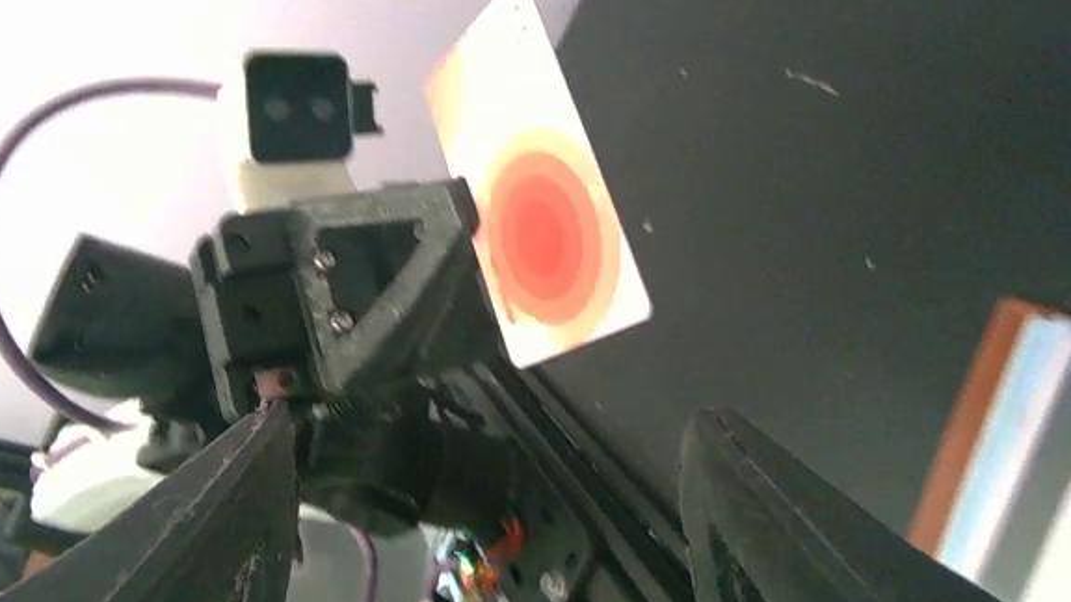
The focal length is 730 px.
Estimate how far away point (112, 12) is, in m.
0.62
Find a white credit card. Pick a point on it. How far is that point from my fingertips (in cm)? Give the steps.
Where the fingertips would meet: at (489, 448), depth ≈ 9.6 cm
White credit card: at (553, 248), depth ≈ 17.0 cm
Ahead = object depth − fingertip depth = 17.0 − 9.6 = 7.4 cm
Right of the fingertips ≈ 1.7 cm
Down from the fingertips ≈ -2.1 cm
Total distance = √(ahead² + right² + down²) = √(7.4² + 1.7² + (-2.1)²) = 7.9 cm
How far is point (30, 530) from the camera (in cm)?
46.8
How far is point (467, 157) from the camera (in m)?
0.20
